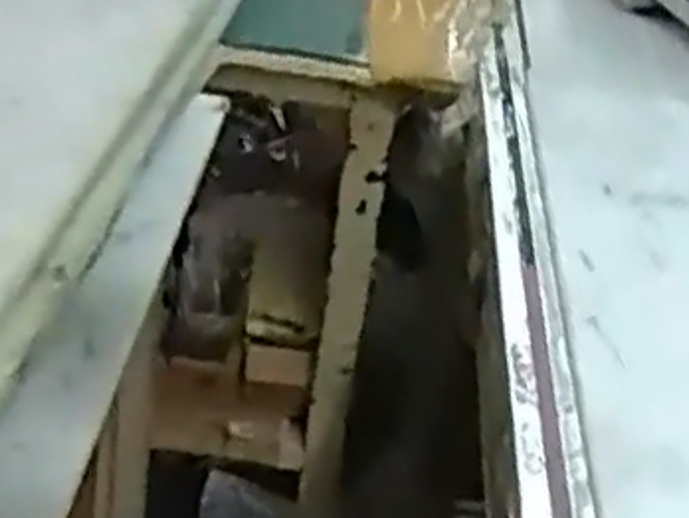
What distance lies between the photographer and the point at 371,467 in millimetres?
1530

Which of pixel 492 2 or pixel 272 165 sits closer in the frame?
pixel 492 2

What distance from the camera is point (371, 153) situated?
1.13 m

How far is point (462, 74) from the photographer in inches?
43.07

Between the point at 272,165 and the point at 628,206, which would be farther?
the point at 272,165

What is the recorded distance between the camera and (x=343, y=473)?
5.011 feet

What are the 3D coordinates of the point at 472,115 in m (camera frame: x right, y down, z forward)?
(0.104, -0.117, 1.038)

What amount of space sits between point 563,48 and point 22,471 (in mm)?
710

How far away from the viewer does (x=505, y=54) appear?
1.10m

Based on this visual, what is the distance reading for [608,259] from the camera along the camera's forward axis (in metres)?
0.80

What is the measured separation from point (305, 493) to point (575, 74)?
577 mm

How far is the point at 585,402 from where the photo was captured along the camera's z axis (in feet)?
2.24

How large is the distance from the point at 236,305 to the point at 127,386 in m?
0.16

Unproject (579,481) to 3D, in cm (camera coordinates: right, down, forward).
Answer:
(11.6, 11.0, 63.6)

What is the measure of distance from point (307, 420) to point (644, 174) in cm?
54.8

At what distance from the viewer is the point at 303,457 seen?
4.383 feet

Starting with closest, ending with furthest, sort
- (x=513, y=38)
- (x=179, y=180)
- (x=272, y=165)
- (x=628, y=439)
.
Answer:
(x=628, y=439) < (x=179, y=180) < (x=513, y=38) < (x=272, y=165)

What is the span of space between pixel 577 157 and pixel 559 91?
13.7 cm

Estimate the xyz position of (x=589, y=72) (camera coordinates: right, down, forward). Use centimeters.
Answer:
(21.3, -16.3, 110.7)

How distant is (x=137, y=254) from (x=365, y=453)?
0.80 meters

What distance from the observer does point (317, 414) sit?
4.370ft

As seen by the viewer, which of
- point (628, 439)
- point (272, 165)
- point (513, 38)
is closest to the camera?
point (628, 439)
